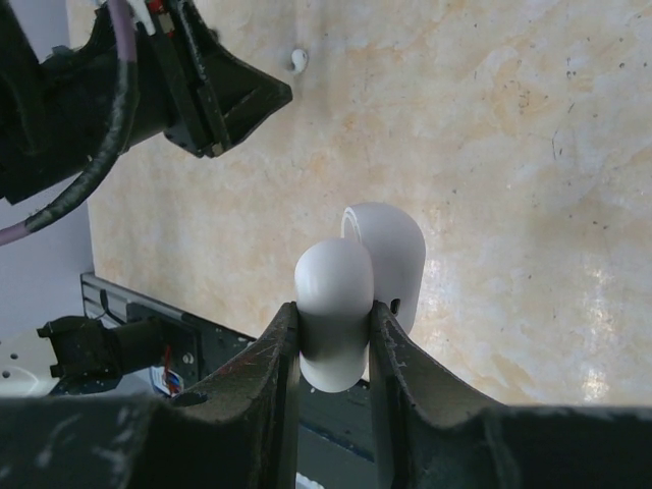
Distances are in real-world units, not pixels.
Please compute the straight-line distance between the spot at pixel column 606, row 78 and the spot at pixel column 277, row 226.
28.4 centimeters.
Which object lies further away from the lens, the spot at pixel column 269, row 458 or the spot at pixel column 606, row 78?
The spot at pixel column 606, row 78.
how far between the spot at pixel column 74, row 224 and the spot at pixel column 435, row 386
85.3 centimeters.
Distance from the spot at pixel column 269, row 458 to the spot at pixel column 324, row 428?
35.6 centimeters.
